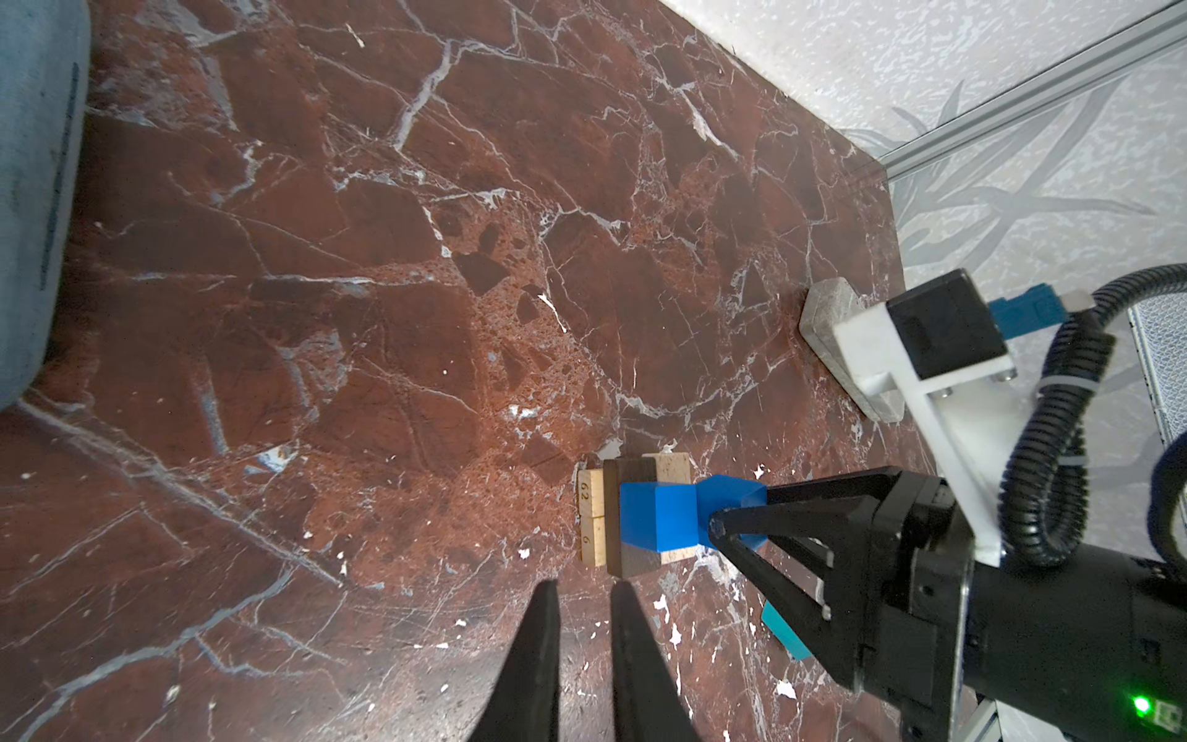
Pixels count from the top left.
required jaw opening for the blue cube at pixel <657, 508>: 4.0 centimetres.
